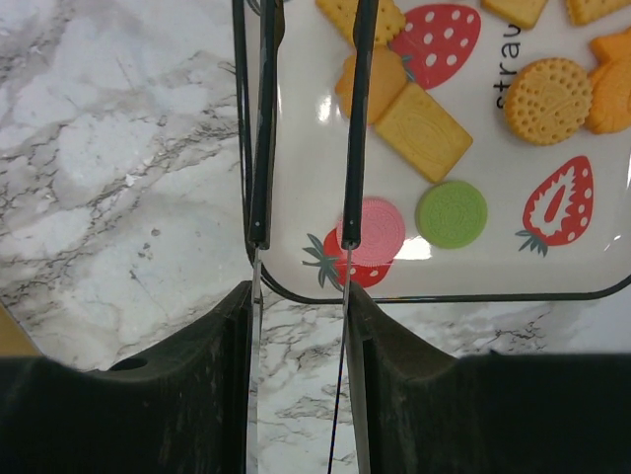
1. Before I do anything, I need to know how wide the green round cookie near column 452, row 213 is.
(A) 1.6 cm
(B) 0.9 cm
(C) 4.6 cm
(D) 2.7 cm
(C) 4.6 cm
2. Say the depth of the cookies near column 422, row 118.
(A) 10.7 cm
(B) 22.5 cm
(B) 22.5 cm
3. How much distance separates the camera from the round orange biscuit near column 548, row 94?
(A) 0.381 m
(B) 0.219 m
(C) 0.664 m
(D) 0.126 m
(B) 0.219 m
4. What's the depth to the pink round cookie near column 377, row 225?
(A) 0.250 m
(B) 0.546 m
(A) 0.250 m
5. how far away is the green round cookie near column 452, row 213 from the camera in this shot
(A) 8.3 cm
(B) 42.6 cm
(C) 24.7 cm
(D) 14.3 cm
(C) 24.7 cm
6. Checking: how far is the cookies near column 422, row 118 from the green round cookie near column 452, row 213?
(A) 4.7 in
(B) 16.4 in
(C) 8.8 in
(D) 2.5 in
(D) 2.5 in
